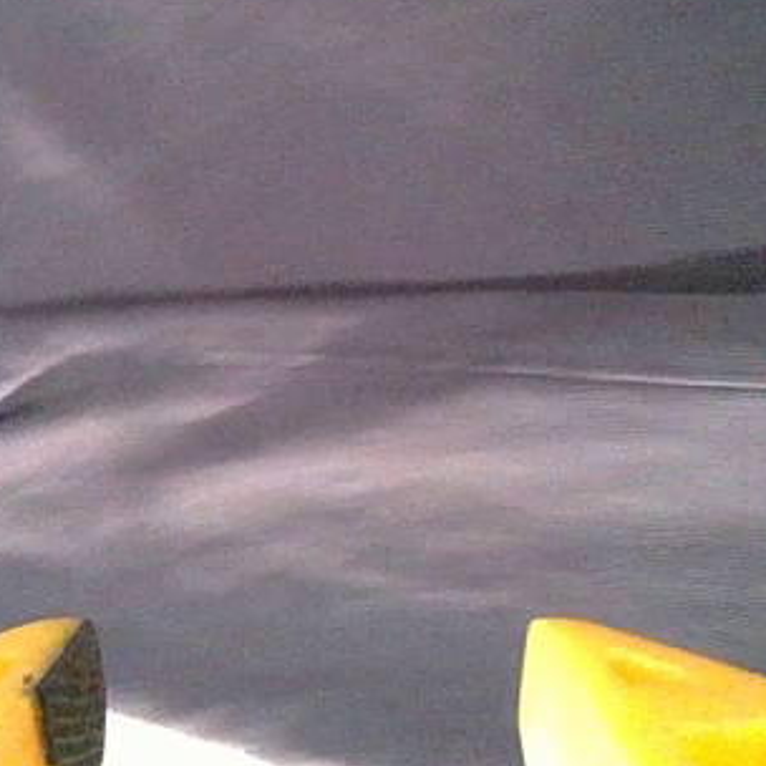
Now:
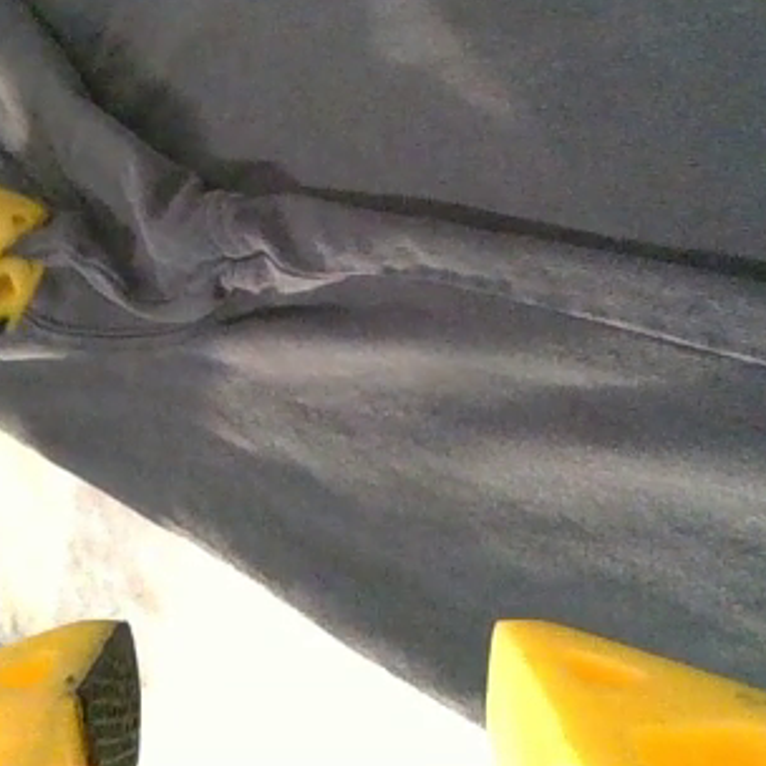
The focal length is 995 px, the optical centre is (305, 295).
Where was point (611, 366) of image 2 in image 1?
[225, 399]
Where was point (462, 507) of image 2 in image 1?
[151, 553]
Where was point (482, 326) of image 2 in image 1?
[135, 391]
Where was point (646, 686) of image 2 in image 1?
on the gripper
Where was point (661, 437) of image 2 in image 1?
[269, 447]
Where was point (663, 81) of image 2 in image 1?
[214, 169]
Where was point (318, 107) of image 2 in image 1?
out of view
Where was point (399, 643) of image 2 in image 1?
[129, 695]
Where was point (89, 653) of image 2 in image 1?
on the gripper
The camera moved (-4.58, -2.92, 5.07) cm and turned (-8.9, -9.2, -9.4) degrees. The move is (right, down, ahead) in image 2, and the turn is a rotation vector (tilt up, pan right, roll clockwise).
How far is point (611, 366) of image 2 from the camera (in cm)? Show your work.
Match in image 1: (225, 399)
Lens distortion: small
Without the rotation = (225, 399) rotated by (8.9, 9.2, 9.4) degrees = (382, 243)
Shift in x = 382 - 611 = -229 px
Pixels from centre = 382 - 305 = 77 px
Depth = (focal length * move right - pixels from centre * move ahead) / shift = (995 * (-4.58) - 77 * 5.07) / (-229) = (-4557.1 - 390.39) / (-229) = -4947.49 / (-229) = 21.6 cm
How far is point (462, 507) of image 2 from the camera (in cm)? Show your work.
Match in image 1: (151, 553)
Lens distortion: small
Without the rotation = (151, 553) rotated by (8.9, 9.2, 9.4) degrees = (287, 377)
Shift in x = 287 - 462 = -175 px
Pixels from centre = 287 - 305 = -18 px
Depth = (focal length * move right - pixels from centre * move ahead) / shift = (995 * (-4.58) - (-18) * 5.07) / (-175) = (-4557.1 - (-91.26)) / (-175) = -4465.84 / (-175) = 25.5 cm
